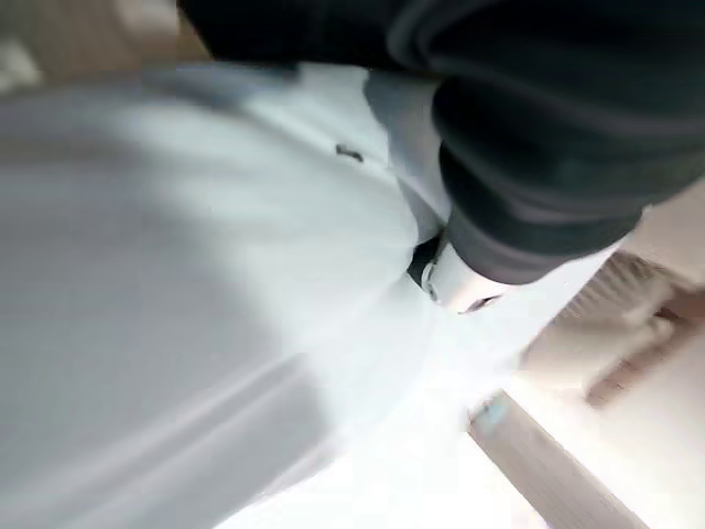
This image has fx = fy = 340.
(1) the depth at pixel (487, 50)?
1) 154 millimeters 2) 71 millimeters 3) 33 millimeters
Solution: 2
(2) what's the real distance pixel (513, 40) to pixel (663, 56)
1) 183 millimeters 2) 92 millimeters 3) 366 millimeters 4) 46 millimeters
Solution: 4
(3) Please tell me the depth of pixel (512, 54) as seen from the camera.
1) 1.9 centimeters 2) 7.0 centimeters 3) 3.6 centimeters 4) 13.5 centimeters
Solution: 2
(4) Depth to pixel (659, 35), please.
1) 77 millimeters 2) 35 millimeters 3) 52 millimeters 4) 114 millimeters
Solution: 1
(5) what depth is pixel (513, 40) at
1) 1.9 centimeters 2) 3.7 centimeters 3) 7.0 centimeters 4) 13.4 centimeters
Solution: 3
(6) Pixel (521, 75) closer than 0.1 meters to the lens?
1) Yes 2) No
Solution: 1
